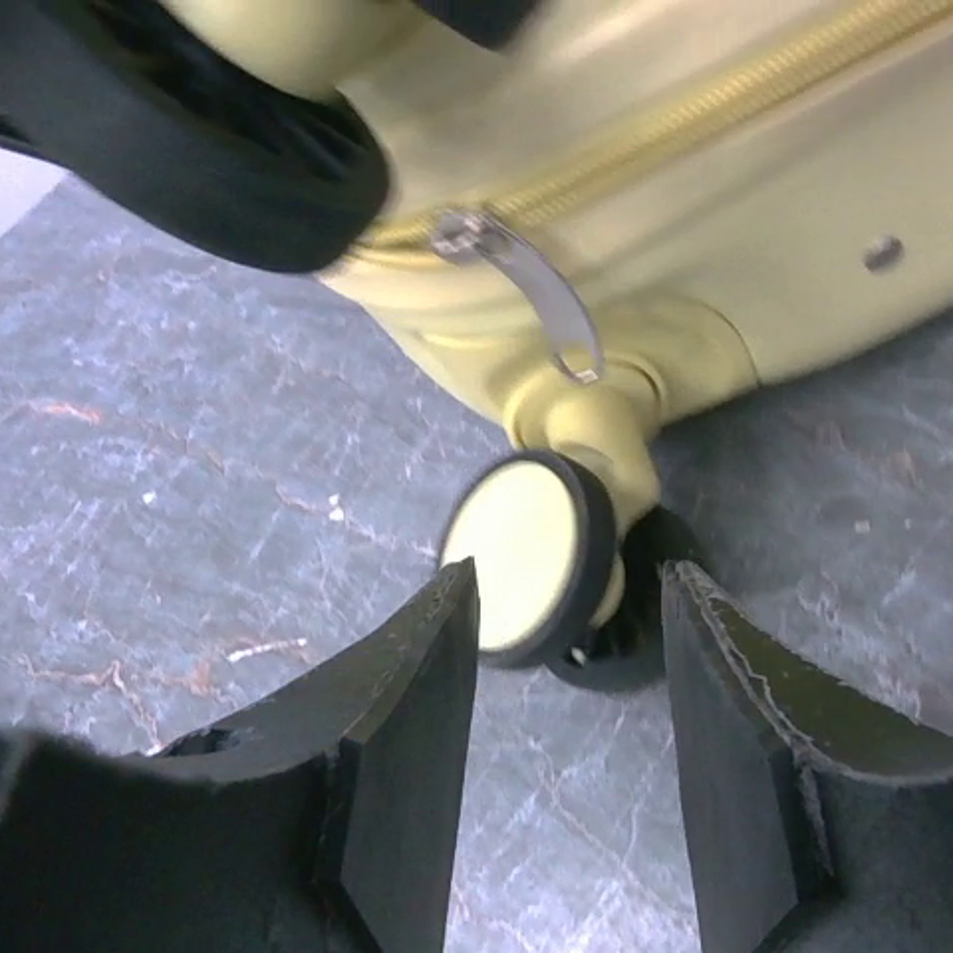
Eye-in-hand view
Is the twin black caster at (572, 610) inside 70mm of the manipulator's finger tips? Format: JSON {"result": true}
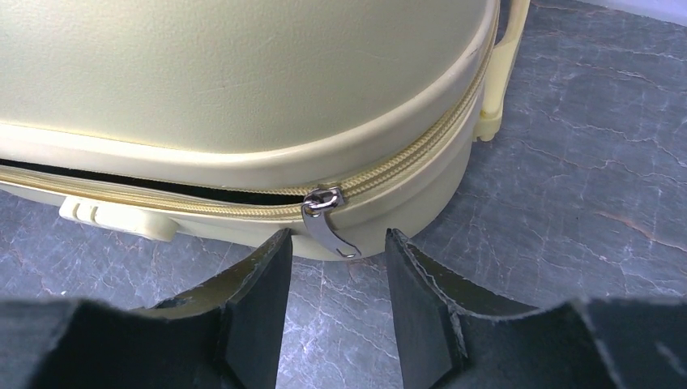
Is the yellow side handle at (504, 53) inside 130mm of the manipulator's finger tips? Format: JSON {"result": false}
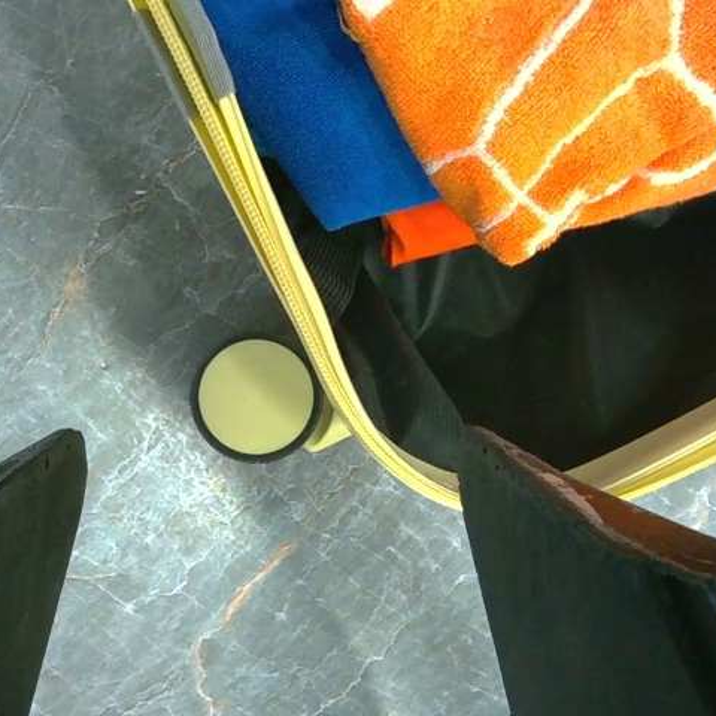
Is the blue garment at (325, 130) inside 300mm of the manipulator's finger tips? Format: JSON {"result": true}
